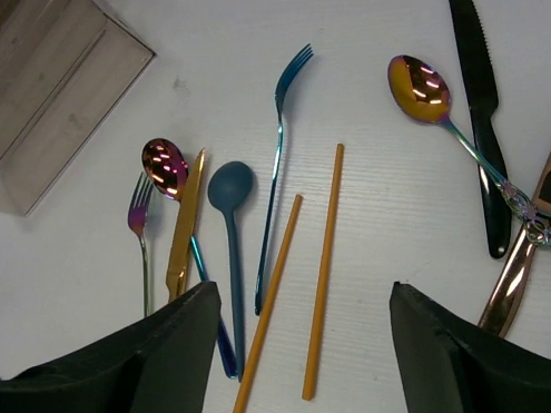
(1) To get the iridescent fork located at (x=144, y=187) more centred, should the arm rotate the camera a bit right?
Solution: no
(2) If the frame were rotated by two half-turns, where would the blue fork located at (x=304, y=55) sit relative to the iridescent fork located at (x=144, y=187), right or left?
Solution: right
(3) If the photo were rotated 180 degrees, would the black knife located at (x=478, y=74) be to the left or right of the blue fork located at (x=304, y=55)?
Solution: left
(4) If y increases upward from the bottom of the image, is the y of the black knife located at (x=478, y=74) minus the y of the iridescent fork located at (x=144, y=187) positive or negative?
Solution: positive
